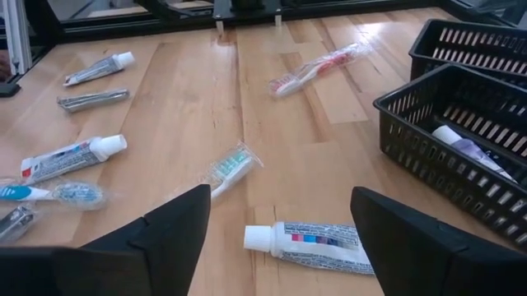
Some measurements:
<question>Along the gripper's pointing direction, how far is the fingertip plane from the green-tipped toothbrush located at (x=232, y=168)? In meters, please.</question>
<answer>About 0.113 m.</answer>
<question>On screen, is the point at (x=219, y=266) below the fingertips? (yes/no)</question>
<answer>Yes.</answer>
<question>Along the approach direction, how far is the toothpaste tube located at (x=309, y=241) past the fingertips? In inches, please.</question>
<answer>About 1.8 in.</answer>
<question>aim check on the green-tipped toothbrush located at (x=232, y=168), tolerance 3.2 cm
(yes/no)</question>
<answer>No.</answer>
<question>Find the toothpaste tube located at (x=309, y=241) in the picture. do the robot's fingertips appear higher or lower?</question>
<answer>The robot's fingertips are higher in the picture.</answer>
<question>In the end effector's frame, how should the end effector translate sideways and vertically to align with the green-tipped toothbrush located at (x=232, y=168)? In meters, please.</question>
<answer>Move the gripper 0.035 m to the left and 0.040 m down.</answer>
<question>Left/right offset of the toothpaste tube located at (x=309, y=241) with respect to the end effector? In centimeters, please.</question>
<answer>Approximately 2.1 cm to the right.</answer>
